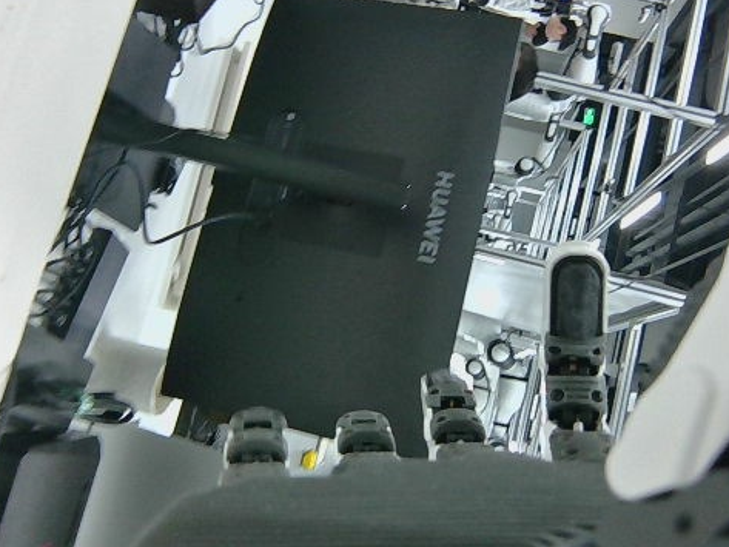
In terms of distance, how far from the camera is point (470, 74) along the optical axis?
0.801 m

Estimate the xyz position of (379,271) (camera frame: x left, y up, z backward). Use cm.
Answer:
(-1.7, 0.2, -76.8)

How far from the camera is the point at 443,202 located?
769 millimetres

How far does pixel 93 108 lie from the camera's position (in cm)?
57.8

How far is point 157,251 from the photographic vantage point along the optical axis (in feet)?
2.913

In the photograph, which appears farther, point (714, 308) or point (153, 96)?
point (153, 96)

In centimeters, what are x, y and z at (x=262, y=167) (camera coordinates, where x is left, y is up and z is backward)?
(10.3, 10.8, -72.8)

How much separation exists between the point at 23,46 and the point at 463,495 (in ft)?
1.632

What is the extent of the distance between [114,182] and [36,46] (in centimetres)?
27.4

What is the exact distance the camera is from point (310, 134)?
0.807 m

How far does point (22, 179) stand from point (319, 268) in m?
0.331

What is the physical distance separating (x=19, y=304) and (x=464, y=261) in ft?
1.379

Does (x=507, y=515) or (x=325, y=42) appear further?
(x=325, y=42)

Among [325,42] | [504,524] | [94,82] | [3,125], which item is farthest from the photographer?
[325,42]

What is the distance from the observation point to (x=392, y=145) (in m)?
0.784

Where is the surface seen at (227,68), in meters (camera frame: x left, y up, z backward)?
(0.176, 0.264, -0.925)

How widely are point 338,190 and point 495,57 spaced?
24.8cm

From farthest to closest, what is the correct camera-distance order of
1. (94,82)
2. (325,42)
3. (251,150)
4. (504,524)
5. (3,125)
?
(325,42), (251,150), (94,82), (3,125), (504,524)

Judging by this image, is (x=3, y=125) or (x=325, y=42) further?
(x=325, y=42)

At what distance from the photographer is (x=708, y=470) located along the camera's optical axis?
81 millimetres

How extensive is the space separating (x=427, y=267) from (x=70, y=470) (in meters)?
0.399

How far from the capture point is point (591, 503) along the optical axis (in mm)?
90

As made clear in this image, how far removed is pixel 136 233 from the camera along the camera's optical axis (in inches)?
32.86
